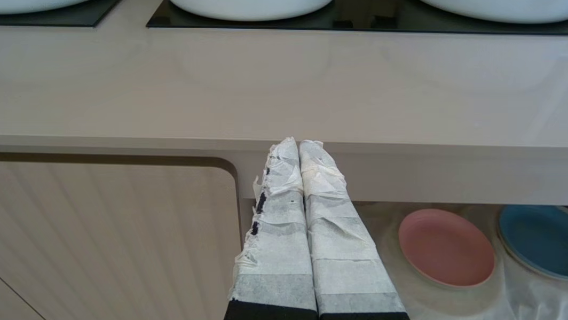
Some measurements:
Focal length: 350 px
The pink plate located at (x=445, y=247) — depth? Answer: 750mm
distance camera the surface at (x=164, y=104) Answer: 397mm
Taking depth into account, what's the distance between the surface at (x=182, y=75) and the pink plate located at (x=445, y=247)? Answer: 639mm
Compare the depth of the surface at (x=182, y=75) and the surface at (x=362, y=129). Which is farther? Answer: the surface at (x=182, y=75)
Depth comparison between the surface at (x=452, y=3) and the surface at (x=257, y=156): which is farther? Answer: the surface at (x=452, y=3)
